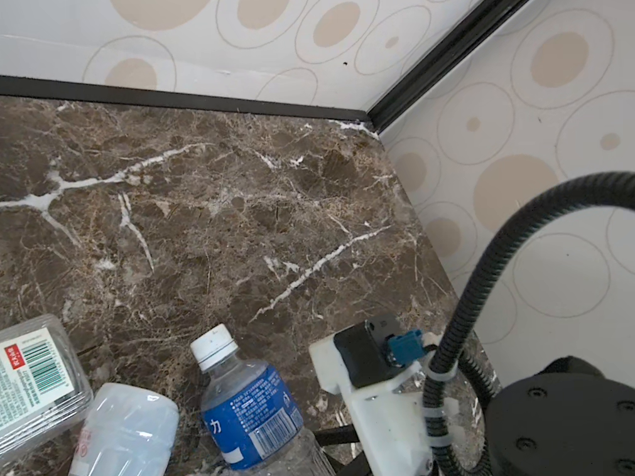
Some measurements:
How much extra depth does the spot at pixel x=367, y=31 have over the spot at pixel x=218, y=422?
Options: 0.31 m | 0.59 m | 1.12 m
0.31 m
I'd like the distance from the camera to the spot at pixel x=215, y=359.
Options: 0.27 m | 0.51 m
0.27 m
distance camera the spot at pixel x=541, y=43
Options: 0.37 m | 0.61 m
0.61 m
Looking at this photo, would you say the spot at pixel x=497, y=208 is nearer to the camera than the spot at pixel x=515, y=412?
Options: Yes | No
No
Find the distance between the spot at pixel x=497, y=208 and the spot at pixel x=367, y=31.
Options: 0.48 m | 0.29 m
0.29 m
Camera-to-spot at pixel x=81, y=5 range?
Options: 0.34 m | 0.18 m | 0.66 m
0.34 m
